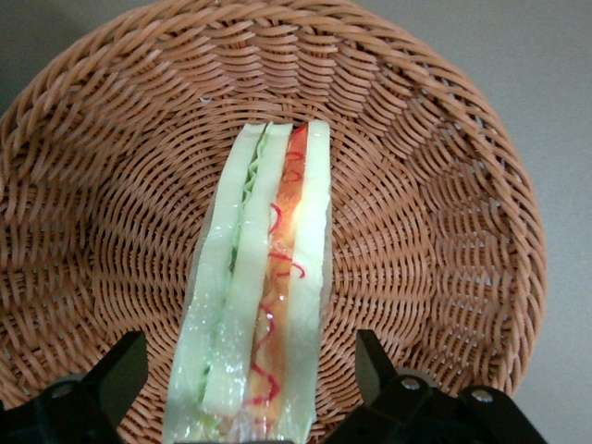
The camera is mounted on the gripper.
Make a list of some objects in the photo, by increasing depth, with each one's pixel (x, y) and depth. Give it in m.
1. wrapped sandwich: [245, 364]; 0.118 m
2. brown wicker basket: [113, 156]; 0.202 m

